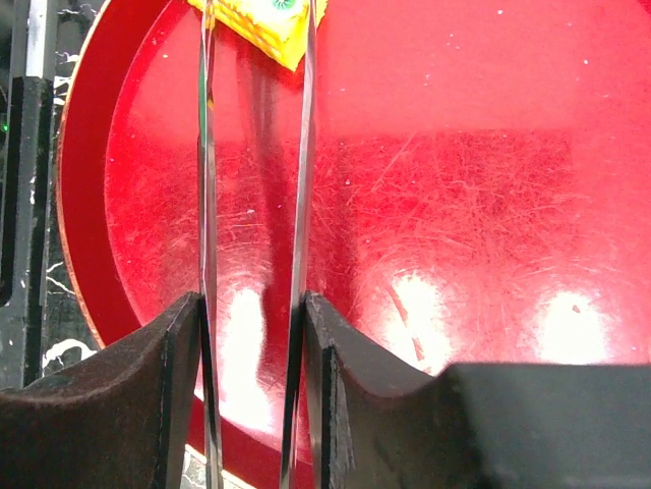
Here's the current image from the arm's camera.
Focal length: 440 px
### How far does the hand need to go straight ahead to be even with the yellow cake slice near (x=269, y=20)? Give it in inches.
4.2 in

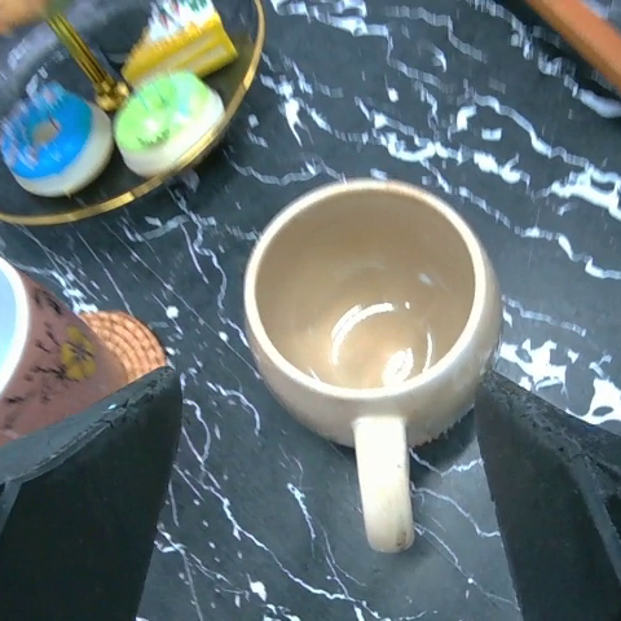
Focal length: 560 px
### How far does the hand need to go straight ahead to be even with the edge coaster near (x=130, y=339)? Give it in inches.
4.2 in

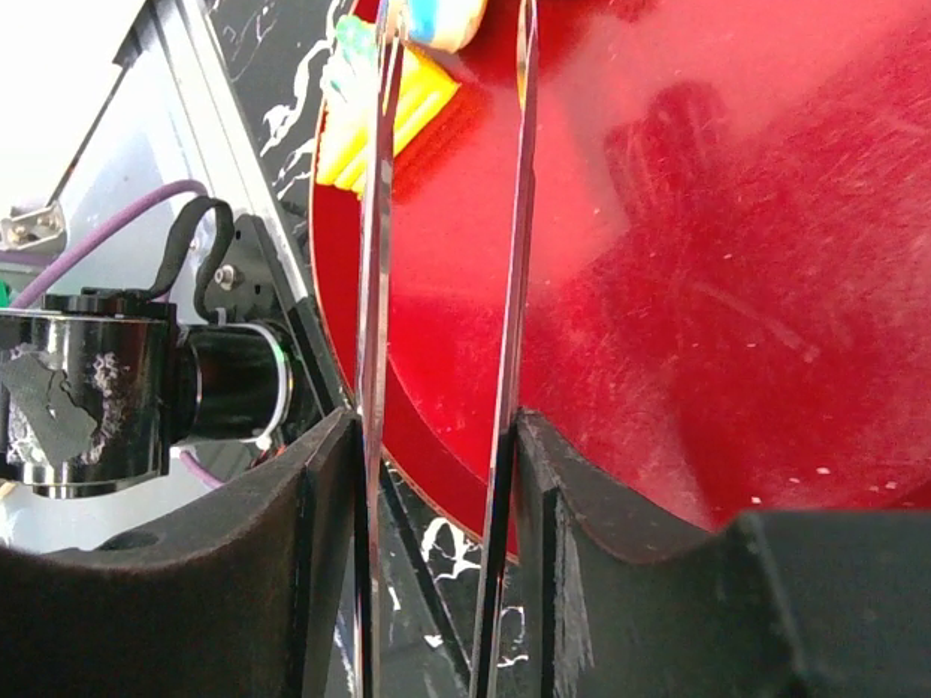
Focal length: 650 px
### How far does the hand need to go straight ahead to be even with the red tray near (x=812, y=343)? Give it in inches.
1.7 in

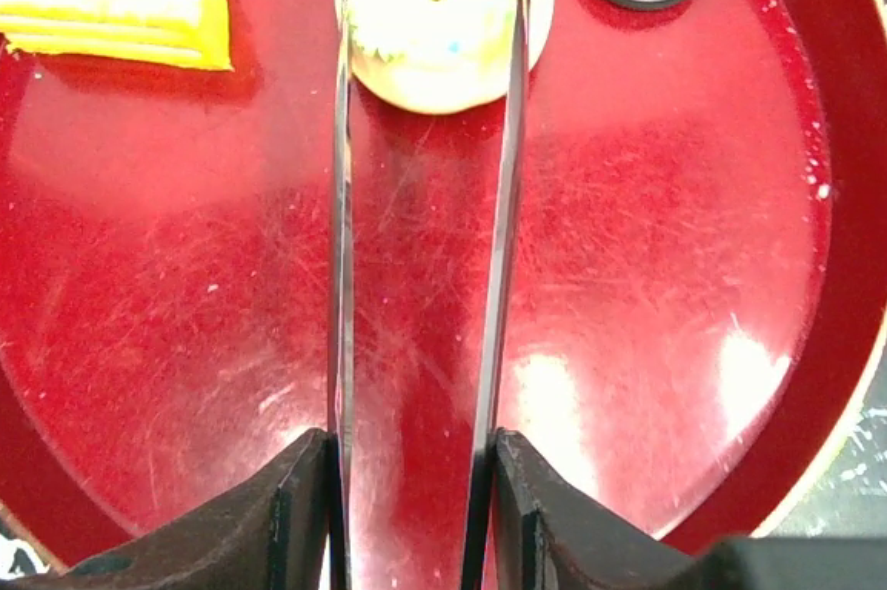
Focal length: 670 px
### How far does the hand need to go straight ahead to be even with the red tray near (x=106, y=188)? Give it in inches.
4.1 in

